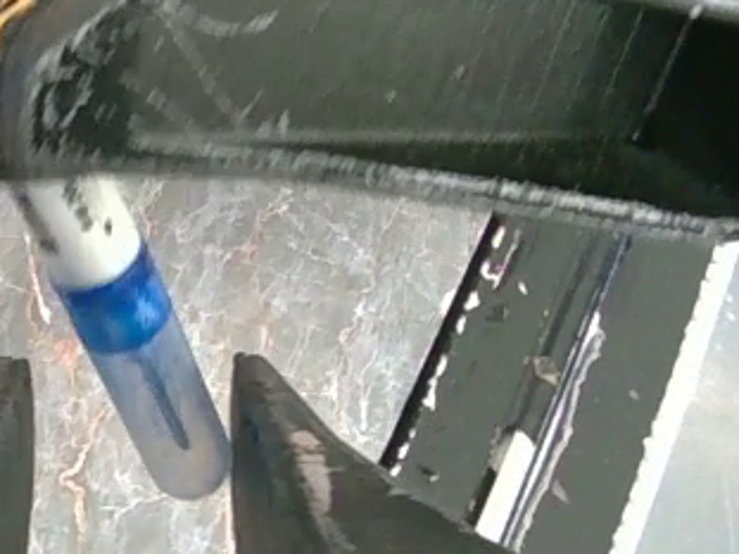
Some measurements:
Where along the depth axis is the spot at (55,141), counting from the camera? I need it in centimeters. A rough figure will do.
About 9 cm
Which is nearer to us in this shot, the spot at (62,36) or the spot at (381,134)?
The spot at (62,36)
Q: distance between the spot at (229,22) and the spot at (381,134)? I need it in centimeters. A rough figure will do.
About 2 cm
